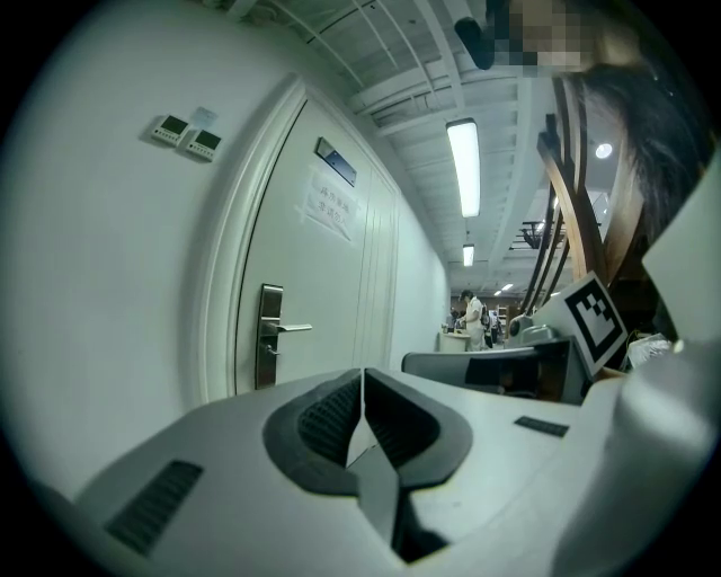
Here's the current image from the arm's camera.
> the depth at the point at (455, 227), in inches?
about 98.0 in
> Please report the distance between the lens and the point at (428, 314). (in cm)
about 227.7 cm
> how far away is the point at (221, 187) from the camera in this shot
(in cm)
about 34.0 cm
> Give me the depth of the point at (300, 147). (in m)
about 0.531 m
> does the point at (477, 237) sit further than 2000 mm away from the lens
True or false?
true
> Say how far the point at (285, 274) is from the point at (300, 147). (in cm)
about 50.7 cm
